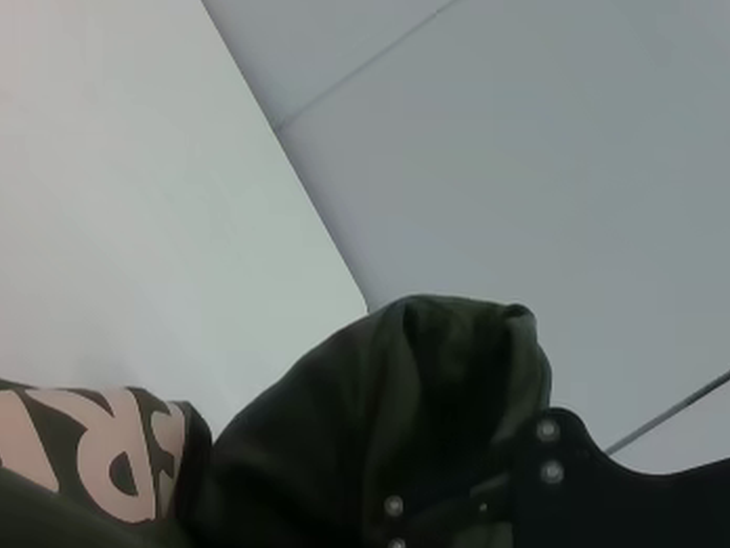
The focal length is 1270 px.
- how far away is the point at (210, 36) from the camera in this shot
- Roughly 106.0 centimeters.
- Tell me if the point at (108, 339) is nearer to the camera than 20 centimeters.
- No.
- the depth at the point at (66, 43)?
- Roughly 70.3 centimeters.
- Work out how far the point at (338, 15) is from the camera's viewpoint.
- Roughly 106.3 centimeters.
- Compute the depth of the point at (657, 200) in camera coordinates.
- Roughly 93.5 centimeters.
